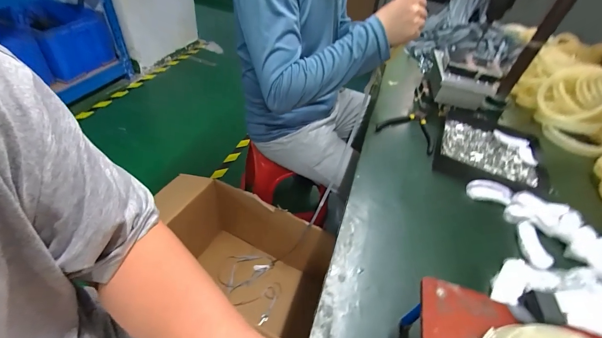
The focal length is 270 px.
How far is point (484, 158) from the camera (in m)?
0.511
